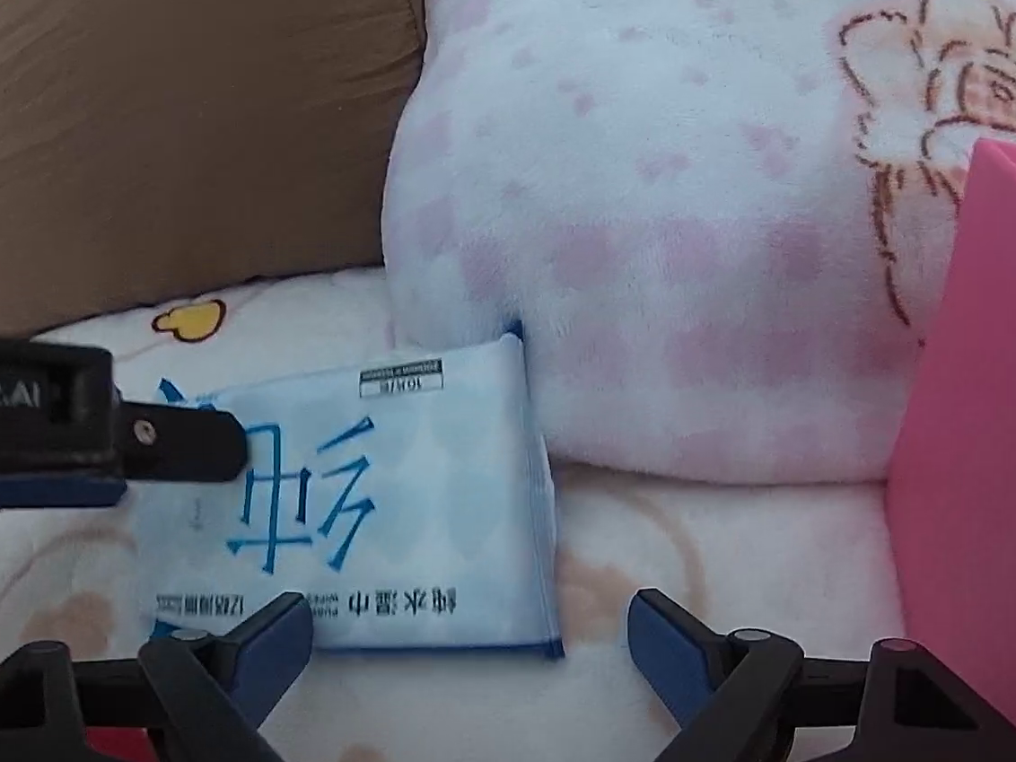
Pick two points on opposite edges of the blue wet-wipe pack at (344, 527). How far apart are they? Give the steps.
Real span: about 6.9 cm
Endpoints: (337, 369), (350, 650)
Apparent span = sqrt((350 - 337)^2 + (650 - 369)^2) = 281 px
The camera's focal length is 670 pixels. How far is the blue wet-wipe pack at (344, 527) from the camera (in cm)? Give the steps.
Depth = focal length * real span / apparent span = 670 * 6.9 / 281 = 16.5 cm
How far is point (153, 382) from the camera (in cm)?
24.6
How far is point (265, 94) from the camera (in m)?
0.22
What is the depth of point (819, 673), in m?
0.08
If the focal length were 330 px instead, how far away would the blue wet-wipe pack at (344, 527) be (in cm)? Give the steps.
Depth = focal length * real span / apparent span = 330 * 6.9 / 281 = 8.1 cm
